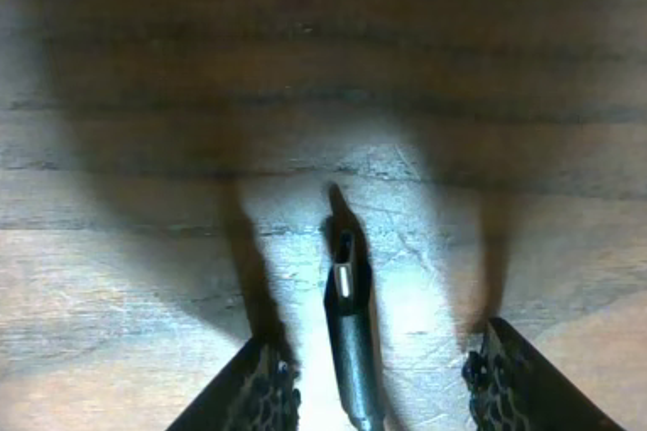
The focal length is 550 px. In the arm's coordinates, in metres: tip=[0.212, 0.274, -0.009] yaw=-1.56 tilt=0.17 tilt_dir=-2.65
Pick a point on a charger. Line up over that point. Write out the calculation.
Charger: pixel (348, 303)
Spot straight below the gripper: (360, 371)
Error right in the image ≈ -0.002 m
Error up in the image ≈ 0.017 m
Image right, in the arm's axes = (cos(yaw), sin(yaw)) = (cos(-1.56), sin(-1.56)) = (0.011, -1.000)
Image up, in the arm's axes = (-sin(yaw), cos(yaw)) = (1.000, 0.011)
Move = error right × image right + error up × image up = -0.002 × (0.011, -1.000) + 0.017 × (1.000, 0.011) = (0.017, 0.002) m
New position = tip + move = (0.212, 0.274) + (0.017, 0.002) = (0.229, 0.276) m
Distance to move = √(0.017² + 0.002²) = 0.017 m
Lined up before the move (within 0.02 m)? 0.017 < 0.02, so yes
